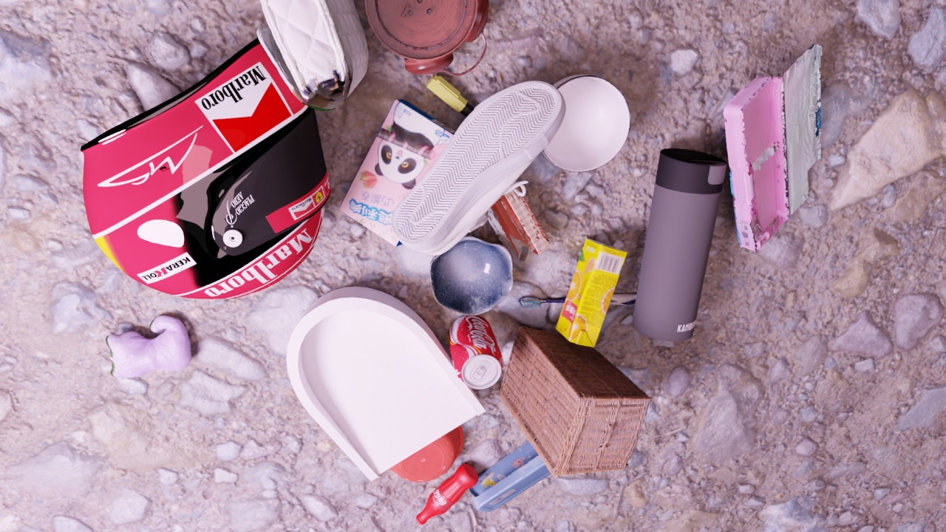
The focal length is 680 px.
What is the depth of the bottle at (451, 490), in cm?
103.7
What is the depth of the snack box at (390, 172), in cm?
81.2
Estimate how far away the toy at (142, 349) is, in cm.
87.1
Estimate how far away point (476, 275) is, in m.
0.854
